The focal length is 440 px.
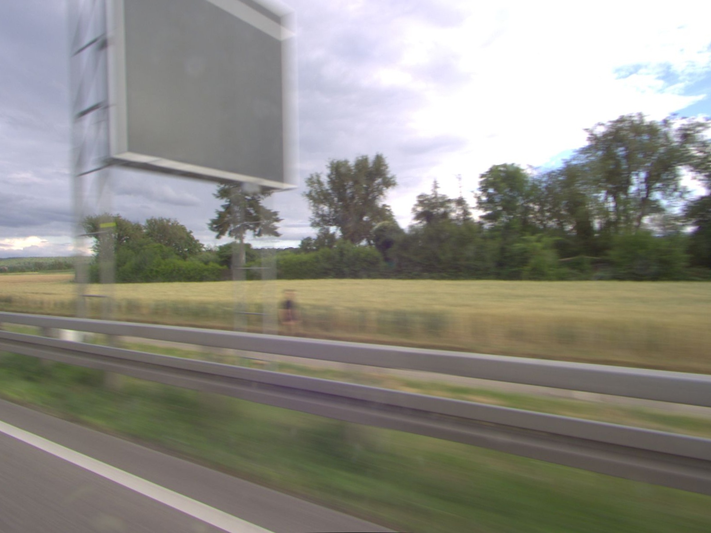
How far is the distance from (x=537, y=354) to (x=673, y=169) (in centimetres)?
4410

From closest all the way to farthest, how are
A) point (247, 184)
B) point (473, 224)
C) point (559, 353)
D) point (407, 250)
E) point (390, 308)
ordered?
point (247, 184), point (559, 353), point (390, 308), point (473, 224), point (407, 250)

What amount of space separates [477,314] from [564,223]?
32.3m

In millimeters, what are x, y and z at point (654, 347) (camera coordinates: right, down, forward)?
(7310, 1910, 10587)

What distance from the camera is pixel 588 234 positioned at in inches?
1573

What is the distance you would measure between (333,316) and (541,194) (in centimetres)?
4054

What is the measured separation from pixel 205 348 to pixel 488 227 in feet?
143

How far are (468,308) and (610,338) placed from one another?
413cm

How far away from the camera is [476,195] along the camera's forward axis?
42110mm

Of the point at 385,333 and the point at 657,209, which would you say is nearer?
the point at 385,333

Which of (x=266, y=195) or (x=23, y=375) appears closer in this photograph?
(x=23, y=375)

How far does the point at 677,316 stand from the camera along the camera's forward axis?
12048 millimetres

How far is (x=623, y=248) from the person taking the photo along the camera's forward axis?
30.8 metres

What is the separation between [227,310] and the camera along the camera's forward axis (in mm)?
18875

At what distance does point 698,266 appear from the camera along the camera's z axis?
34.5 m

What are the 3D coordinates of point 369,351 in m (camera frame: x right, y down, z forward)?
(0.44, 2.52, 13.41)

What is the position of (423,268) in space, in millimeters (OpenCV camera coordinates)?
(5838, 219, 37629)

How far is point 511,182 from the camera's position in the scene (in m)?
39.2

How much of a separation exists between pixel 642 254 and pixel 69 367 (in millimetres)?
32426

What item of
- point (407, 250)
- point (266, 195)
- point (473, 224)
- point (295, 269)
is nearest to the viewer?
point (266, 195)

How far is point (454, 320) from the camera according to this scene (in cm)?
1355

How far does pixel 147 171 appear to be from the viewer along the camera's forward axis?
7144 mm

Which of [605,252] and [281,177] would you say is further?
[605,252]
